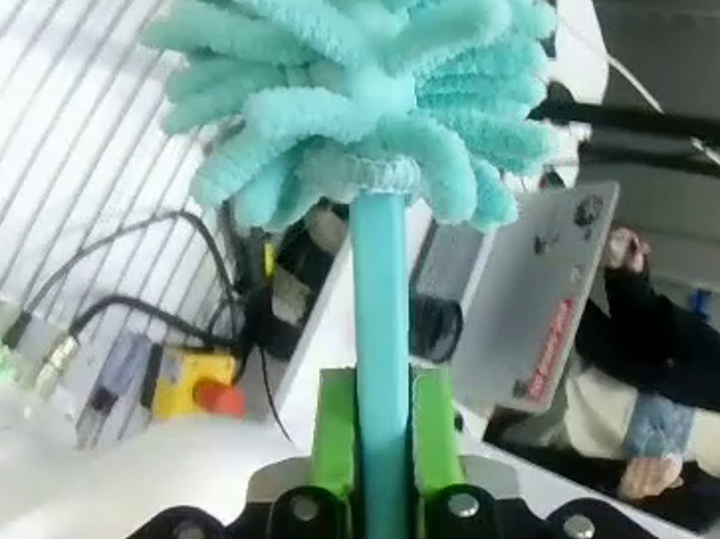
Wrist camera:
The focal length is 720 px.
[request] Which of these is closer to the viewer: pixel (560, 10) or pixel (90, 522)?
[reply] pixel (90, 522)
[request] Say the depth of pixel (235, 246). Use centimetres.
[reply] 80.9 centimetres
[request] Okay, pixel (711, 143) versus pixel (108, 403): which one's closer to the camera?
[reply] pixel (711, 143)
[request] I need to know which is nearer the camera, pixel (477, 264) or pixel (62, 82).
[reply] pixel (62, 82)
